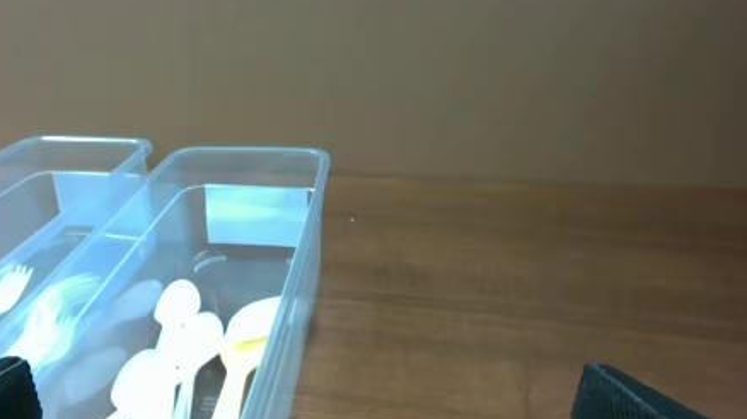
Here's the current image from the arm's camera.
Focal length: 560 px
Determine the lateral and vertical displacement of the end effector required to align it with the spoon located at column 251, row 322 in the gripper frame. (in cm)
It's 3.9 centimeters left and 17.4 centimeters down in the gripper's frame.
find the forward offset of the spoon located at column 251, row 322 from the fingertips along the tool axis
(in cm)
Looks like 23.6 centimeters.
